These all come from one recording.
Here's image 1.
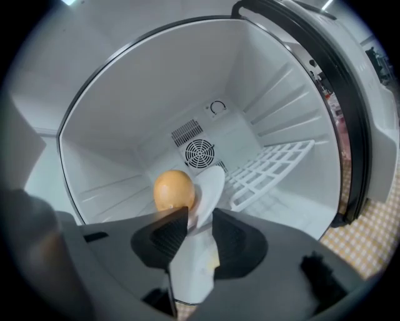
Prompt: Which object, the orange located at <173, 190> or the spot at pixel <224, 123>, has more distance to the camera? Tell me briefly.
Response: The spot at pixel <224, 123> is the more distant one.

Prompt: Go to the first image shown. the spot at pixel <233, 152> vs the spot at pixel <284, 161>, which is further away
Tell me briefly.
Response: The spot at pixel <233, 152> is further.

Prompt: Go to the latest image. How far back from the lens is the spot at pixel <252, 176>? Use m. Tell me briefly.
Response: 0.159 m from the camera.

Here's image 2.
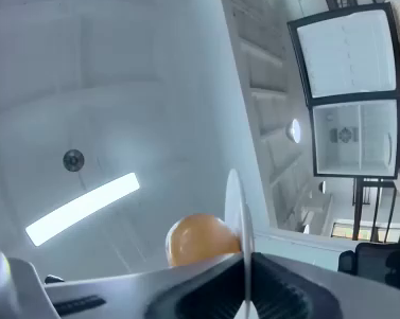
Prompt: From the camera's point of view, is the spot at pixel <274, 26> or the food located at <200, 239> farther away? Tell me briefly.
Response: Looks like the spot at pixel <274, 26>.

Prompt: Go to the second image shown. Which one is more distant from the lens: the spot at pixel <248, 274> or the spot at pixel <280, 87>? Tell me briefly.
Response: The spot at pixel <280, 87> is farther.

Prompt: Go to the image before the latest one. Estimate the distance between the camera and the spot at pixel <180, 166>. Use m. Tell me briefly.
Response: That's 0.267 m.

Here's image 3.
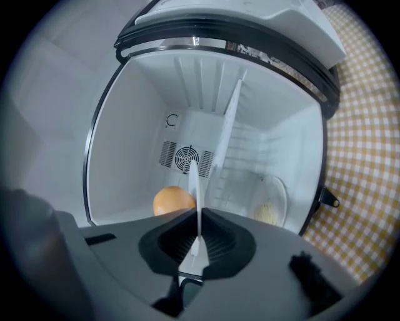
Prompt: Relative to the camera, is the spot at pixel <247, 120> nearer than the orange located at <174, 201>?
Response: No.

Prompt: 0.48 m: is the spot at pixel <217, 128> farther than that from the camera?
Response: No.

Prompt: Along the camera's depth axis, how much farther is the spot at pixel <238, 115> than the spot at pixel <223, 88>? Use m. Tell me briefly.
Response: 0.084 m behind.

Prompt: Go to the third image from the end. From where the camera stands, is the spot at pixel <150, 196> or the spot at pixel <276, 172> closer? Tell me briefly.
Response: The spot at pixel <276, 172>, it seems.

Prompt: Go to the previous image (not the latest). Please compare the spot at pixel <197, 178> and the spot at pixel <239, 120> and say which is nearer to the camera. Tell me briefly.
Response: Should be the spot at pixel <239, 120>.

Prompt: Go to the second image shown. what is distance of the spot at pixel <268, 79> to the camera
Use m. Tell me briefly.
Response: About 4.720 m.

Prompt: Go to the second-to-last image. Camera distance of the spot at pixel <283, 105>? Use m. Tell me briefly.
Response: The depth is 5.232 m.

